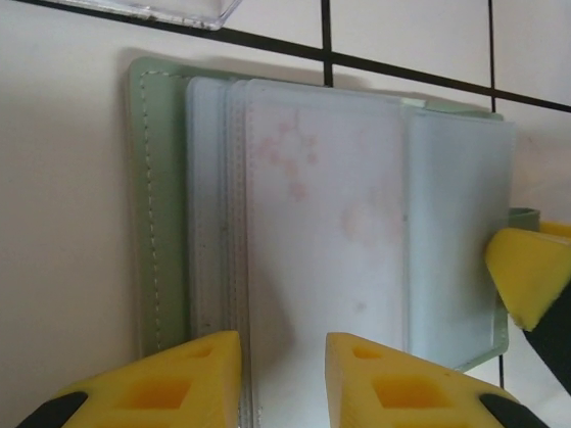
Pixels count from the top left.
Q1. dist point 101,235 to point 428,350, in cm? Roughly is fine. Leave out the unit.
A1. 12

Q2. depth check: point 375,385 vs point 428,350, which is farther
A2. point 428,350

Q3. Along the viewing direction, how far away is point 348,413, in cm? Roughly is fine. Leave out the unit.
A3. 7

